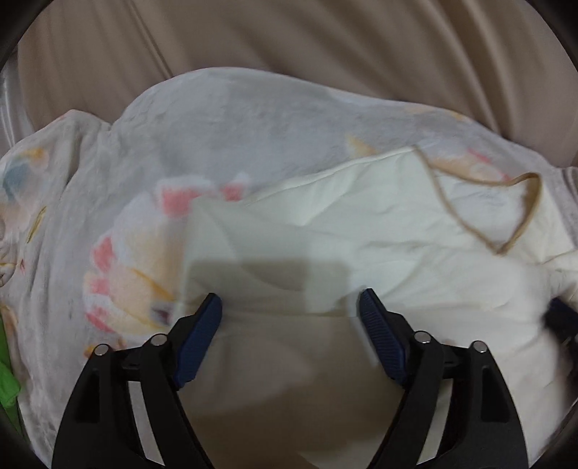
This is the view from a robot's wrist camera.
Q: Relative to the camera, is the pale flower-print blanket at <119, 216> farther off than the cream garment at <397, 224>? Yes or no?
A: yes
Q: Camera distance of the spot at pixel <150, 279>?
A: approximately 5.9 inches
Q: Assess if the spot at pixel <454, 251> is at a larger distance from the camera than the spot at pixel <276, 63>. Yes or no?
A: no
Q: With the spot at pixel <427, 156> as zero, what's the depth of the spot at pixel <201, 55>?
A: approximately 1.3 inches
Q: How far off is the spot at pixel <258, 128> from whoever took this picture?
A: approximately 9.0 inches
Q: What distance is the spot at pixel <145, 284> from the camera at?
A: approximately 5.8 inches
